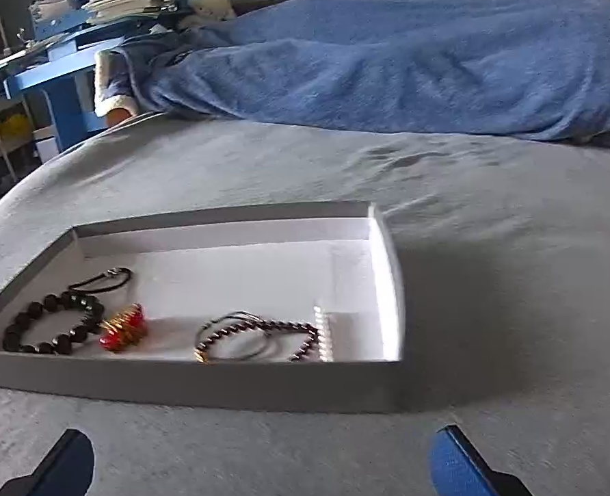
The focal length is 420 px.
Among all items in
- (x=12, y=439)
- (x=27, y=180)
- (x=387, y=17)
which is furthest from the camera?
(x=387, y=17)

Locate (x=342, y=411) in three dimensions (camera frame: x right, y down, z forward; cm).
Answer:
(2.0, 8.2, 20.2)

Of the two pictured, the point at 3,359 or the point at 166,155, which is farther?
the point at 166,155

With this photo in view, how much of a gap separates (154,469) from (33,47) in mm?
1634

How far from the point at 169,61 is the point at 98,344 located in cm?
93.9

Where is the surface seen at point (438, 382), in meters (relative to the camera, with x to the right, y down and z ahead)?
(0.076, 0.072, 0.219)

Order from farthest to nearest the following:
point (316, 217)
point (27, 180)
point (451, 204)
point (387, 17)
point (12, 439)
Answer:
1. point (387, 17)
2. point (27, 180)
3. point (451, 204)
4. point (316, 217)
5. point (12, 439)

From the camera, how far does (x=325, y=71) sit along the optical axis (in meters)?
0.875

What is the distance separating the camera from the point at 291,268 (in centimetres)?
33.1

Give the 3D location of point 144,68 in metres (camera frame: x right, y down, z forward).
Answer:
(-0.387, -0.473, 0.950)

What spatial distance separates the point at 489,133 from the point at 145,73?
0.803 m

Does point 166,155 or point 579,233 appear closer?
point 579,233

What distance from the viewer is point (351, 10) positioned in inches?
39.45

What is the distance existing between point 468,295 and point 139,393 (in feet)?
0.759

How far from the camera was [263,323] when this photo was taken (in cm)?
26.2

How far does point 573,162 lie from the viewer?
0.608m

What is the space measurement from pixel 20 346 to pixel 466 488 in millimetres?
305

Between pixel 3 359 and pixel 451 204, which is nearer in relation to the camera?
pixel 3 359

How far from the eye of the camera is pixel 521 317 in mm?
265

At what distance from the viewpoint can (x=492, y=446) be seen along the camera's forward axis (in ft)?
0.578

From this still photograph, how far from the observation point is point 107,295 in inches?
12.62

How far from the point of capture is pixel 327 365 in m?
0.186

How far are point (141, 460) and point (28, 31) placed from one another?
7.481 feet
